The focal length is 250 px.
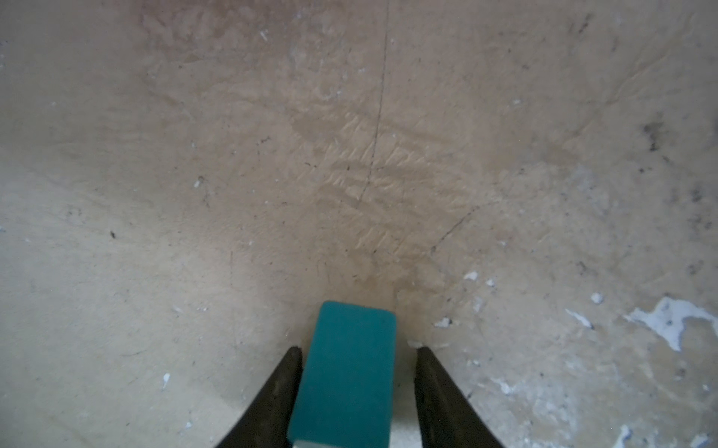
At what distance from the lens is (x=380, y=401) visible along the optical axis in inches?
3.00

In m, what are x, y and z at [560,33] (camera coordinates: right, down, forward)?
(0.075, -0.065, 0.094)

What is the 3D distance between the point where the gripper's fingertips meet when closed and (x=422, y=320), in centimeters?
3.0

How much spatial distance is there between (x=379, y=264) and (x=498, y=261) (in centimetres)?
4.5

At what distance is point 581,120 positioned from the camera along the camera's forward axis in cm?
9.4

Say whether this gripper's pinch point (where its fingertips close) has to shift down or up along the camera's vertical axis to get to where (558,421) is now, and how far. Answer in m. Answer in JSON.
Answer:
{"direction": "down", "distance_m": 0.020}

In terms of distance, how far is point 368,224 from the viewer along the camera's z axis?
0.099 metres

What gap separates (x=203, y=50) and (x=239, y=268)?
8.4cm

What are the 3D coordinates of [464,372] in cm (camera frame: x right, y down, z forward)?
(4.1, 5.5, 9.7)

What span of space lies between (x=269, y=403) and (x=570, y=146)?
0.128 m

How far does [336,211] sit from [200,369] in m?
0.083

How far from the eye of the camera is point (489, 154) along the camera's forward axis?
0.096m

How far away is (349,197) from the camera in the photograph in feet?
0.326

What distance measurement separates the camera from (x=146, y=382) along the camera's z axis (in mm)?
106

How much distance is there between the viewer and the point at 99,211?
106mm

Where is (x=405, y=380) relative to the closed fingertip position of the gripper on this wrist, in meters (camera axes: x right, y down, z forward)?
(0.019, 0.007, 0.004)

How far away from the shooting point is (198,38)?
0.338ft

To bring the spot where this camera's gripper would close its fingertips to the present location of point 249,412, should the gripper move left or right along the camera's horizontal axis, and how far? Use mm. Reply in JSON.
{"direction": "left", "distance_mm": 27}

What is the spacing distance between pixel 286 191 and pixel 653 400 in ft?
0.508

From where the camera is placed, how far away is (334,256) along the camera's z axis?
0.328ft

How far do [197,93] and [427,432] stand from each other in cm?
14.4

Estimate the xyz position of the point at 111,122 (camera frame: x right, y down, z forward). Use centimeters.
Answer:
(-10.3, -3.8, 10.6)
